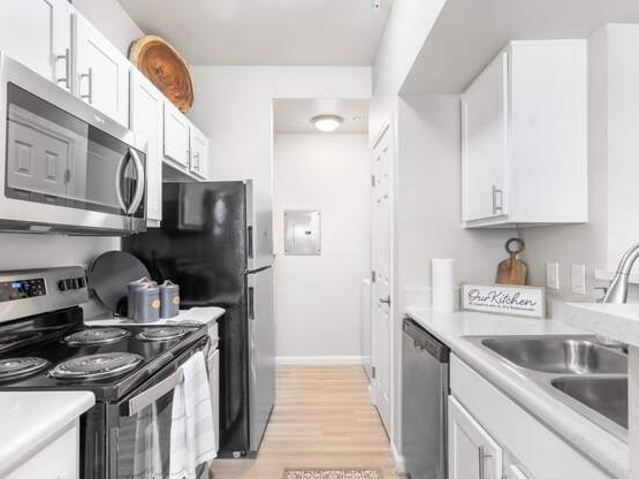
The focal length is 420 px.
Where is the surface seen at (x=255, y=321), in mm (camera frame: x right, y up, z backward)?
(-373, -476, -2445)

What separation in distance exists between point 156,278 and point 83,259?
434mm

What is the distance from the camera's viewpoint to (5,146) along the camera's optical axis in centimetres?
105

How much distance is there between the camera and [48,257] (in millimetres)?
1801

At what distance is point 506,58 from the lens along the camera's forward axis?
68.8 inches

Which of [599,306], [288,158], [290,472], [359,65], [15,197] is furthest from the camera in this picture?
[288,158]

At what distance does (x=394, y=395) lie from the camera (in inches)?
95.7

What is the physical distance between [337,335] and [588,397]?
331 centimetres

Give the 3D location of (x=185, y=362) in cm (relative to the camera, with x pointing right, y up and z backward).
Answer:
(-49, -45, -157)

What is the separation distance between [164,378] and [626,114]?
1.88m

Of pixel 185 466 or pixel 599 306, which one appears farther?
pixel 185 466

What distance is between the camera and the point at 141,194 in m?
1.70

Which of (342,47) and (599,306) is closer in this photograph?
(599,306)

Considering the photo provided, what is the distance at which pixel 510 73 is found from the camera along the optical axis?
5.71 feet

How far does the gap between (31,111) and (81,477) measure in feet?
3.12

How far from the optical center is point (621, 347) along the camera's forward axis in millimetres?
1421

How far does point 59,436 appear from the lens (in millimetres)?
920

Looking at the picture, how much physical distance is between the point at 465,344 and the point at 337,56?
2.46m

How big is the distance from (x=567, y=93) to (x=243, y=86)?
2.33 metres

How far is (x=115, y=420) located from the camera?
105cm

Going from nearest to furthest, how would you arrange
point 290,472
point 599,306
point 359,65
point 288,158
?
point 599,306 → point 290,472 → point 359,65 → point 288,158

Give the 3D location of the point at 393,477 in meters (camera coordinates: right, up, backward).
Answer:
(0.39, -1.25, -2.23)

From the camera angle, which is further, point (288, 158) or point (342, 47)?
point (288, 158)
